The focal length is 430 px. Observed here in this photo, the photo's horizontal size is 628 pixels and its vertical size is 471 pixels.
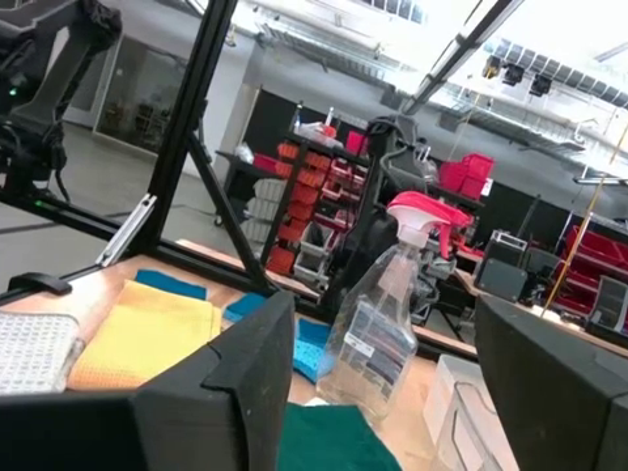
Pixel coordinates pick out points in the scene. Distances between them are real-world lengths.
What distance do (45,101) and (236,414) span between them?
843mm

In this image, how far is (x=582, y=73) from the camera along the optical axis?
325.7 cm

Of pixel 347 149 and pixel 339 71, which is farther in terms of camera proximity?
pixel 339 71

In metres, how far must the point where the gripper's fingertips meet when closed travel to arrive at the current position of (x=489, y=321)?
0.025

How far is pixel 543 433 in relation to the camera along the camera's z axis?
0.236ft

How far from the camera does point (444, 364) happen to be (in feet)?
1.785

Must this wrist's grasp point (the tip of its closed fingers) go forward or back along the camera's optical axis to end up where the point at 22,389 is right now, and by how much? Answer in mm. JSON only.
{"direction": "forward", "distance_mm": 243}

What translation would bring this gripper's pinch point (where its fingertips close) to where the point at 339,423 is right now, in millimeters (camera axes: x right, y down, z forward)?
(6, 164, 302)

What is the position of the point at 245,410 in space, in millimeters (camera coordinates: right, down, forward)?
(-11, 27, 67)

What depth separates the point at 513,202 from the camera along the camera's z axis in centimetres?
471.8

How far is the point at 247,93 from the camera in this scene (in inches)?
198.16

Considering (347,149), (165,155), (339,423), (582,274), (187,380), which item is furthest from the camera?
(582,274)

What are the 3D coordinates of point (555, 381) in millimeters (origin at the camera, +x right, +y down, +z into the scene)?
(41, 25, 68)

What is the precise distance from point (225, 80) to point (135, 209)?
185.82 inches

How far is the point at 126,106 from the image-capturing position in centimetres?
499.6

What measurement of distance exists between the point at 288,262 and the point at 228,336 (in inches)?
105.87

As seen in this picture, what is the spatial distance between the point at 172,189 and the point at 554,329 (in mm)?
754

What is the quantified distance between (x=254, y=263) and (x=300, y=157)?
2.005 m

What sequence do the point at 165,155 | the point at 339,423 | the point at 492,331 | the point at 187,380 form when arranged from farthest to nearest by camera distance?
the point at 165,155 > the point at 339,423 > the point at 492,331 > the point at 187,380

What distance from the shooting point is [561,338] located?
74 millimetres

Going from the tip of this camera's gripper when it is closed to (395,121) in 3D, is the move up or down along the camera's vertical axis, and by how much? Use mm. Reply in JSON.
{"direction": "up", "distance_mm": 211}

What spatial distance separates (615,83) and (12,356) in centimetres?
417.4

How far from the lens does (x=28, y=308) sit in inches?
19.69

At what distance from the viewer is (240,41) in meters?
5.036

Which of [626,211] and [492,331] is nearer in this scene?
[492,331]

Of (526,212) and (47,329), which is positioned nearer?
(47,329)

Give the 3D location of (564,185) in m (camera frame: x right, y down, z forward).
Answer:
(2.904, -0.585, 4.673)
